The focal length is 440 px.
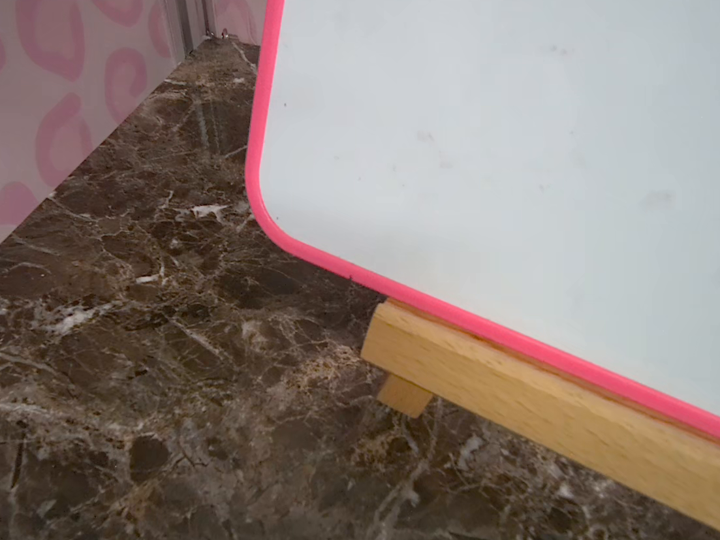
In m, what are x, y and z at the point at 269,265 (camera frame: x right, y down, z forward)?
(-0.049, -0.001, 0.231)

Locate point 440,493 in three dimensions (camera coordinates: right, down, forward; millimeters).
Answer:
(30, 81, 166)

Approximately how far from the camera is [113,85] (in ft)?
1.13

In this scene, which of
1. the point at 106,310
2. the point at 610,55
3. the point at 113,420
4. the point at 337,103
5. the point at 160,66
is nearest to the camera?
the point at 610,55

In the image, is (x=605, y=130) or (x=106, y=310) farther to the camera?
(x=106, y=310)

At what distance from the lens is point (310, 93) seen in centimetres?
14.8

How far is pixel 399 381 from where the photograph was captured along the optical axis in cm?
17.7

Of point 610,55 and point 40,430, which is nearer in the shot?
point 610,55

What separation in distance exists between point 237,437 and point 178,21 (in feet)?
1.21

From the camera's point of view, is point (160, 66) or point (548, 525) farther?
point (160, 66)

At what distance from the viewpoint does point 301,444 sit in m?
0.17

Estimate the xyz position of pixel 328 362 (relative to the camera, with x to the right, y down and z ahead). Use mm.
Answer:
(-15, 40, 197)

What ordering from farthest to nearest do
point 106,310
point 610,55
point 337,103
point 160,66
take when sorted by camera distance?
1. point 160,66
2. point 106,310
3. point 337,103
4. point 610,55

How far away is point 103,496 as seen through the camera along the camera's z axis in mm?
150

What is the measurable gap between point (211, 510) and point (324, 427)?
5.2cm

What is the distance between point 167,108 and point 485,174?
10.41 inches

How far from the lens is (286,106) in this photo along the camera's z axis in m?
0.15

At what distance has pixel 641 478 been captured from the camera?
0.423 ft

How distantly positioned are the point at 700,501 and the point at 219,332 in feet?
0.59

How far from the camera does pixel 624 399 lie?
0.14m

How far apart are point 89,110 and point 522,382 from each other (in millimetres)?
348

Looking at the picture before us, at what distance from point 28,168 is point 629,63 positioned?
0.33m

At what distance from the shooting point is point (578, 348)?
5.69 inches
